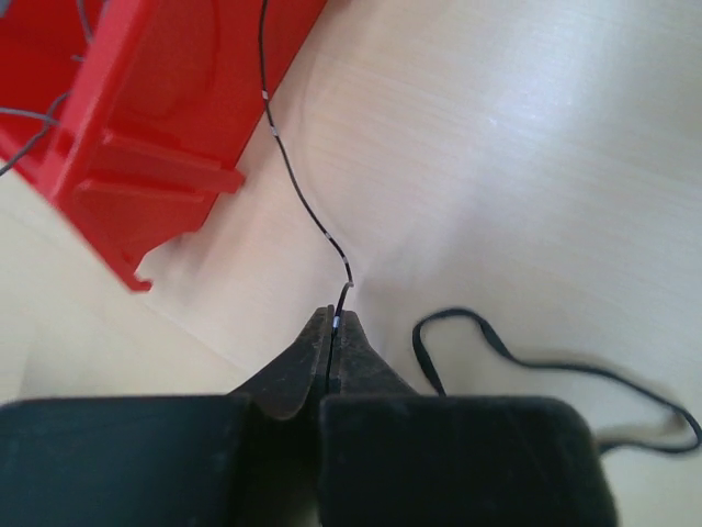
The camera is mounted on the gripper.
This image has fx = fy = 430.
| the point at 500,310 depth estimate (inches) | 6.0 |
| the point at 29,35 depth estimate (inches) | 7.0 |
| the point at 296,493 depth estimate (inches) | 2.5 |
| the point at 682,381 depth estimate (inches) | 5.2 |
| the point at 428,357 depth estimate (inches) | 6.4 |
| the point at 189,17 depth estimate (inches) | 4.7 |
